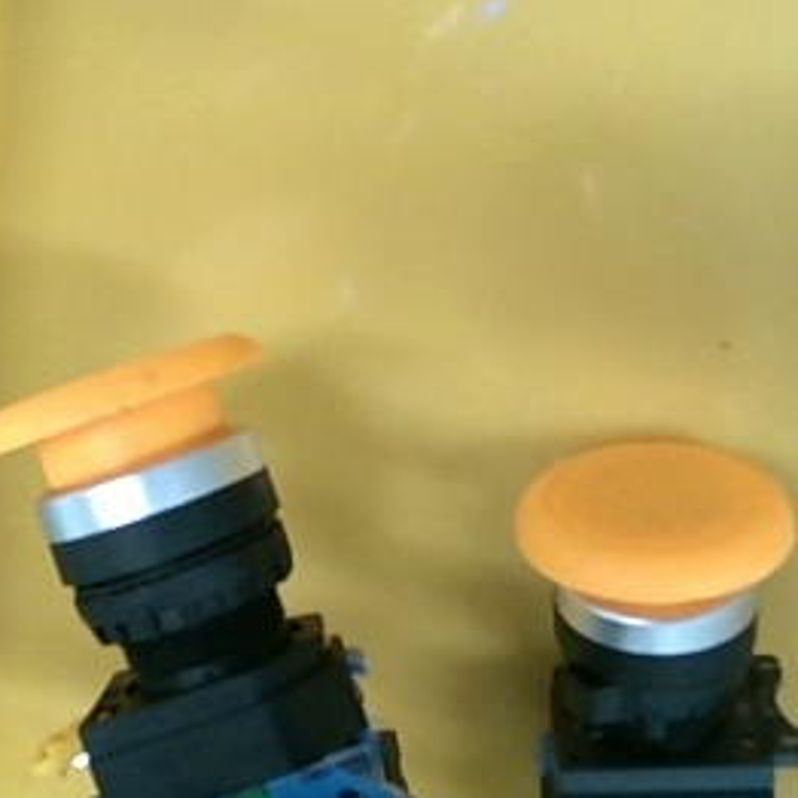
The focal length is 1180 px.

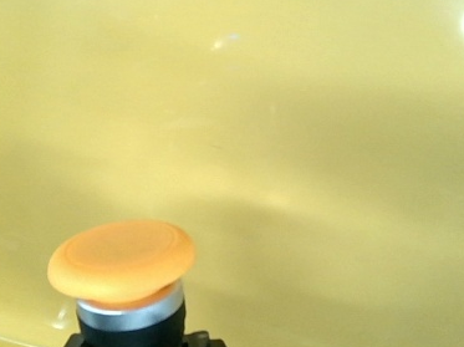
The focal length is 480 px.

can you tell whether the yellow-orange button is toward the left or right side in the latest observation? left
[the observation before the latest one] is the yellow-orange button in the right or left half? right
